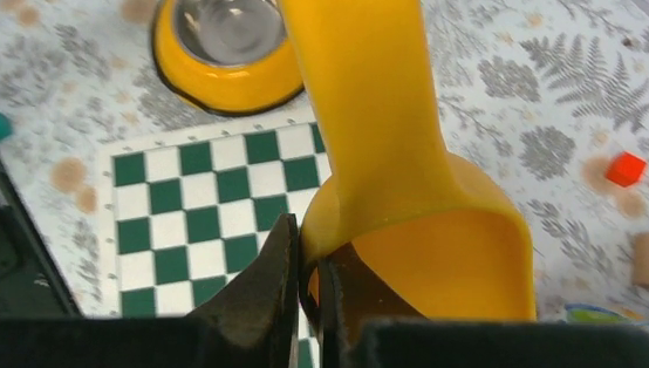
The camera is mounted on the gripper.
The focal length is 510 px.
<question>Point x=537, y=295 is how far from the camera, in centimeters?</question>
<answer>50.9 centimeters</answer>
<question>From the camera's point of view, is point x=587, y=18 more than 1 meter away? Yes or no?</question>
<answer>no</answer>
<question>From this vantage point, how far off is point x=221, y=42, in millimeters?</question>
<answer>577 millimeters</answer>
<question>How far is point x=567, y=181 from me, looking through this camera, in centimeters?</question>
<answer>53.7 centimeters</answer>
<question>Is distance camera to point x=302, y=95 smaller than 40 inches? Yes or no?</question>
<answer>yes</answer>
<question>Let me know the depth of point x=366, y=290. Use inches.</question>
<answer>3.6 inches</answer>
